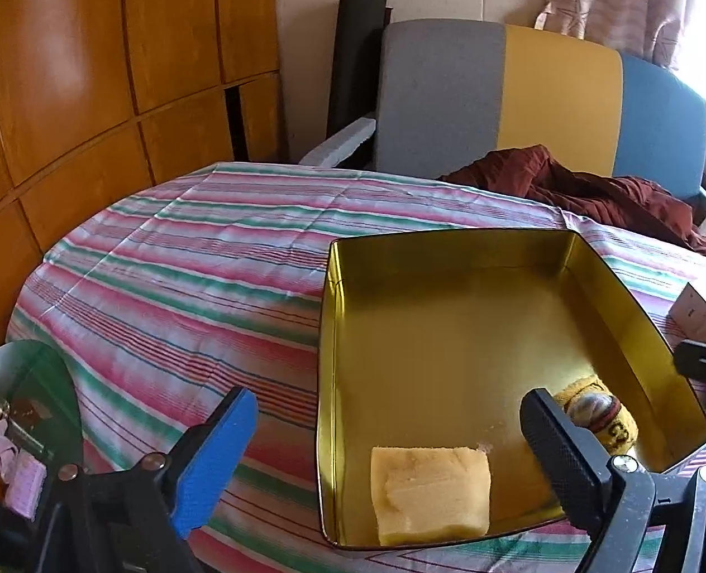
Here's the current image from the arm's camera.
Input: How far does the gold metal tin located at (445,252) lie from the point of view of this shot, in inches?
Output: 13.9 inches or so.
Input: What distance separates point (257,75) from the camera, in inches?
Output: Somewhere near 43.7 inches.
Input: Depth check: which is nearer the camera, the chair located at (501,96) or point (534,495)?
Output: That's point (534,495).
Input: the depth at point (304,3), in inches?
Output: About 40.5 inches.
